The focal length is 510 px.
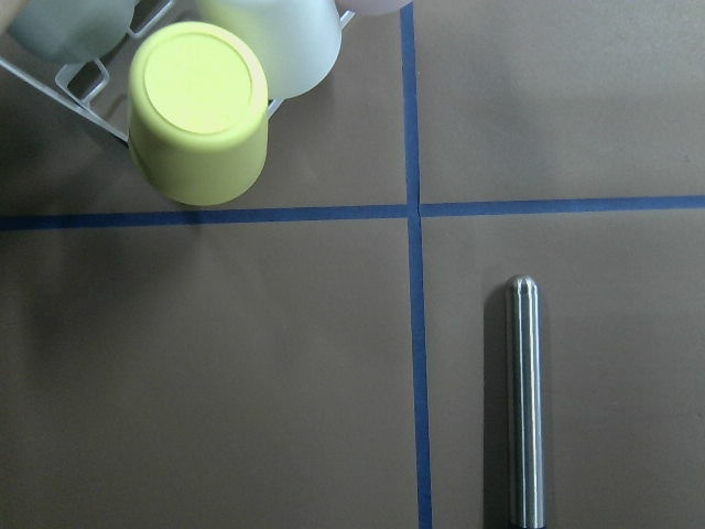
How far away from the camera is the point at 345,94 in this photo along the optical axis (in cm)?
37.3

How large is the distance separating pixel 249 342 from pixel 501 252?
0.193 meters

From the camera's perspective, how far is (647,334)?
0.375 metres

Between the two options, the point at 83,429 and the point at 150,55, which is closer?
the point at 150,55

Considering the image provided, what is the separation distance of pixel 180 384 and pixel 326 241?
0.145 metres

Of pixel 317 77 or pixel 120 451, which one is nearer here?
pixel 317 77

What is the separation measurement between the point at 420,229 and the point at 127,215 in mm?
211

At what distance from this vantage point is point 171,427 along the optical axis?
36.3 cm

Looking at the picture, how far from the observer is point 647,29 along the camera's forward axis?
0.380 m

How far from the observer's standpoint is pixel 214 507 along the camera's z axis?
362mm

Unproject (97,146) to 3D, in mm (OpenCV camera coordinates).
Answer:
(-183, -87, 366)

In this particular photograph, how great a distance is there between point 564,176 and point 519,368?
0.144m

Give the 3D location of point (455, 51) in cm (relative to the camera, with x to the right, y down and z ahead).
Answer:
(7.5, -15.9, 37.6)

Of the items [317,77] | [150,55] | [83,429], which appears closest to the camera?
[150,55]

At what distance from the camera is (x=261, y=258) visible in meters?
0.368

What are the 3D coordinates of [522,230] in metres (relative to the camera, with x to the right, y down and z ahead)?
(0.124, -0.027, 0.374)

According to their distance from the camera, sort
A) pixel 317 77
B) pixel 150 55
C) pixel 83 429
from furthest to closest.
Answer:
pixel 83 429
pixel 317 77
pixel 150 55

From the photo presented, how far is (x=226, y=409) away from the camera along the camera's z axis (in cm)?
36.4

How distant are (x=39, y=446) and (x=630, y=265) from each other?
44.4cm

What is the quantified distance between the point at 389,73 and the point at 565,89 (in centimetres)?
13.1

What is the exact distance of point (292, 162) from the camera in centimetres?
37.0

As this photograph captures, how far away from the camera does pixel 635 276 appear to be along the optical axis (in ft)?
1.234

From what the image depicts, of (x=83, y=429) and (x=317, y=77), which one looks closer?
(x=317, y=77)
